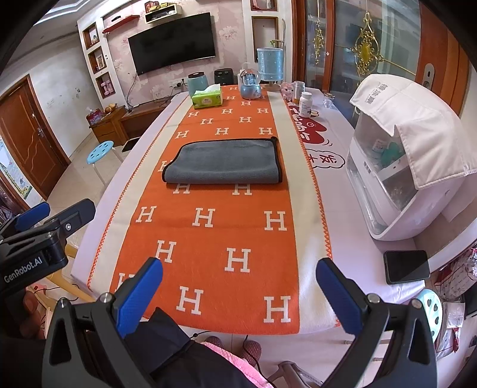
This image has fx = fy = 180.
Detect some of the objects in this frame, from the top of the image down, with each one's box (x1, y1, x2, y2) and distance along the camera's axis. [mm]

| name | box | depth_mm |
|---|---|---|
| black speaker | [214, 68, 234, 86] | 1720 |
| green tissue box | [191, 84, 223, 109] | 702 |
| white plastic bottle | [298, 92, 312, 118] | 590 |
| wooden cabinet | [120, 97, 170, 138] | 2013 |
| wooden cabinet | [90, 106, 129, 147] | 1892 |
| gray folded towel | [162, 137, 282, 184] | 460 |
| blue round stool | [86, 141, 123, 186] | 1238 |

